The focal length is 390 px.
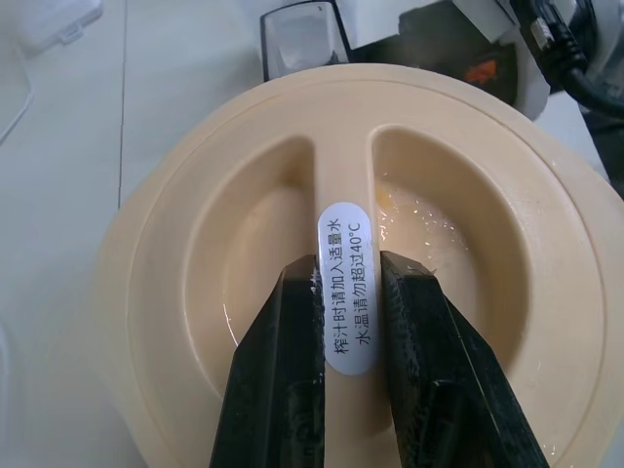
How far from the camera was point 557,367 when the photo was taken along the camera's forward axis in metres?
0.084

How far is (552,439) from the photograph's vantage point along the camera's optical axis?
0.264ft

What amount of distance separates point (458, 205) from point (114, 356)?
10.1 cm

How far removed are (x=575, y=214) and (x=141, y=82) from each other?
13.93 inches

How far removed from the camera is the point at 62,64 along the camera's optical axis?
0.358m

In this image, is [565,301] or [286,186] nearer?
[565,301]

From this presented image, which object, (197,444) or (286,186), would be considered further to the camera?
(286,186)

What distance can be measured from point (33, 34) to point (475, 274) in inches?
18.14

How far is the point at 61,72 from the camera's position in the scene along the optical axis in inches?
13.98

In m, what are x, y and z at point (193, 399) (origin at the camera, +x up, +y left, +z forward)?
(-0.040, 0.028, 0.092)

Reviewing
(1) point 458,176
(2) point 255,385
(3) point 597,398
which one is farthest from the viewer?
(1) point 458,176

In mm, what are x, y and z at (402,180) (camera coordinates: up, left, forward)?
(17, -28, 118)

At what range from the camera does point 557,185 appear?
3.92 inches

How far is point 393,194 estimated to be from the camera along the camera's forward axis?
11.8 cm

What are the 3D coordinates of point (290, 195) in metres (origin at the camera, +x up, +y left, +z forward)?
(0.013, 0.006, 0.122)

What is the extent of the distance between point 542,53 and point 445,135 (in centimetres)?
3.8

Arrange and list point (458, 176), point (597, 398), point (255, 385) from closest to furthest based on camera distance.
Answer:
point (255, 385) < point (597, 398) < point (458, 176)

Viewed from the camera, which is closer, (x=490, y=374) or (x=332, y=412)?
(x=490, y=374)

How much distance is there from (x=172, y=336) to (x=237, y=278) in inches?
1.01

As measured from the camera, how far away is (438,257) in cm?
10.9

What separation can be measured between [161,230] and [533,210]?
9.9cm

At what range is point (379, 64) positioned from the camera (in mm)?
120

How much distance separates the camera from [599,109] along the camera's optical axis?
0.347 ft
